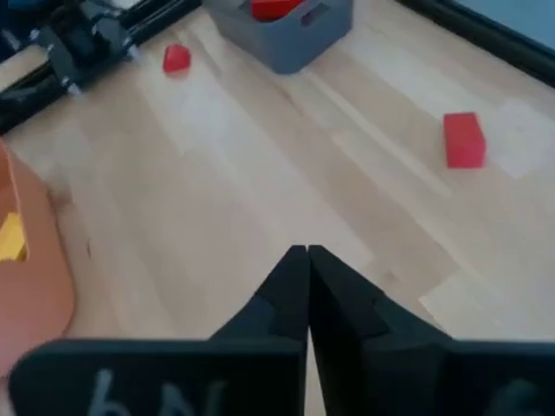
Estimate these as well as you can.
From the lens, the point at (512, 193) is about 32.1 centimetres away.
Of the point at (254, 127) and the point at (214, 291), the one in front from the camera's view is the point at (214, 291).
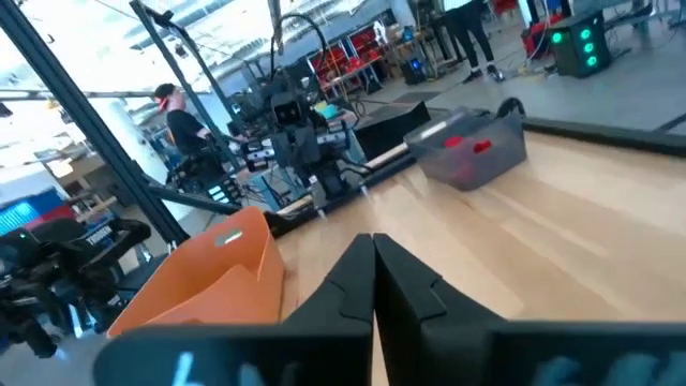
From the lens, the point at (115, 164) is about 67.5 centimetres away.
Of the point at (219, 59) and the point at (409, 204), the one in front from the camera's view is the point at (409, 204).
